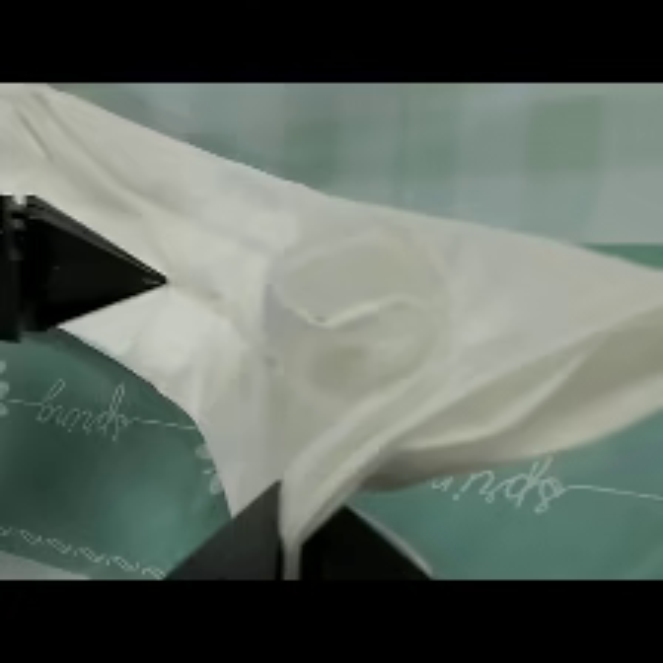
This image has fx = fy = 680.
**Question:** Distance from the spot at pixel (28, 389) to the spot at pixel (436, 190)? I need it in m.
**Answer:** ~0.386 meters

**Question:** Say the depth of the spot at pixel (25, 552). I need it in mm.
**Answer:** Looks like 598 millimeters.

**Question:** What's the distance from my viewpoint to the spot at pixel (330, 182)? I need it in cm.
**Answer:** Close to 45.7 centimeters.

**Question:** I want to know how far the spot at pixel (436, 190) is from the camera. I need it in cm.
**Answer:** Roughly 42.4 centimeters from the viewpoint.

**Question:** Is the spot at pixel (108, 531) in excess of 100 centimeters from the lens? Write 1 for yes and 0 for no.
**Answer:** 0

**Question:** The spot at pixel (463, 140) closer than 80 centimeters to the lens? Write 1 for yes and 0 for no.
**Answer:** 1

